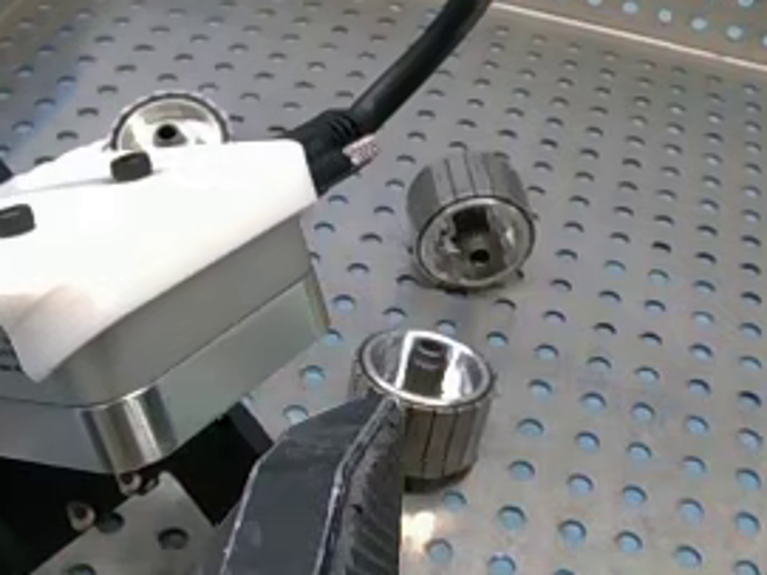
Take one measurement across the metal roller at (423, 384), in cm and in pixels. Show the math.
Actual span ≈ 3.9 cm
Edges: (390, 331), (474, 463)
Span in pixels = sqrt((474 - 390)^2 + (463 - 331)^2) = 156 px
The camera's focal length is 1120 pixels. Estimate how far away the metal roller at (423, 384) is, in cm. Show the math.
Distance = focal length * actual span / span in pixels = 1120 * 3.9 / 156 = 28.0 cm
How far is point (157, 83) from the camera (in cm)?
37.4
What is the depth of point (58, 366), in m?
0.13
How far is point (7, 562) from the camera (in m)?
0.17
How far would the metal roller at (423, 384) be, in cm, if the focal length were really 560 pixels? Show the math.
Distance = focal length * actual span / span in pixels = 560 * 3.9 / 156 = 14.0 cm
